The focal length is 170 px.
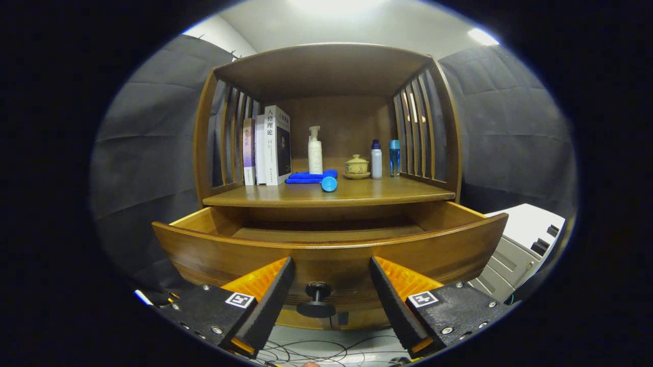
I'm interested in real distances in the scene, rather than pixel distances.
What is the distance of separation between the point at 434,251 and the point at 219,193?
0.453 meters

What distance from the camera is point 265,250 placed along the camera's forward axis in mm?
140

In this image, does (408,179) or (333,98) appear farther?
(333,98)

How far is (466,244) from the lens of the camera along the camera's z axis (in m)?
0.141

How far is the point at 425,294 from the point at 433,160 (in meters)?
0.371

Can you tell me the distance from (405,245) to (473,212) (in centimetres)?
16.6

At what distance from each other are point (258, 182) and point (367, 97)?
1.755 ft

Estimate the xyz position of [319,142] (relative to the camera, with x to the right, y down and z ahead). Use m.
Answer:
(-0.035, -0.169, 0.500)

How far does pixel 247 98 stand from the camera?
45.0 cm

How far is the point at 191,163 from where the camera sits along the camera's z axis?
731 mm

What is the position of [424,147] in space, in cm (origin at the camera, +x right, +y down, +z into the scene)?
(24.8, -13.1, 38.3)

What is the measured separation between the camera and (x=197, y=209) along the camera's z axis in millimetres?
777

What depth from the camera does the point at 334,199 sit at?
280 millimetres

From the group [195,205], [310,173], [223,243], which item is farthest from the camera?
[195,205]

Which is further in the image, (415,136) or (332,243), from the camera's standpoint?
(415,136)

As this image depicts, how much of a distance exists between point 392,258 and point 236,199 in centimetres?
30.3

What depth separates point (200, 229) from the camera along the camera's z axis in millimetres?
244

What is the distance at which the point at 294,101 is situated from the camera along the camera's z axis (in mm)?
556

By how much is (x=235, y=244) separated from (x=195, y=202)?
0.957 m

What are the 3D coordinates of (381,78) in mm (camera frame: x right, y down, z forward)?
(155, -390, 381)

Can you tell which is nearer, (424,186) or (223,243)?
(223,243)

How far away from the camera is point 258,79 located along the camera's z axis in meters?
0.345

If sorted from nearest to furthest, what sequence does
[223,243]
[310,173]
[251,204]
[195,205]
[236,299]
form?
[236,299], [223,243], [251,204], [310,173], [195,205]
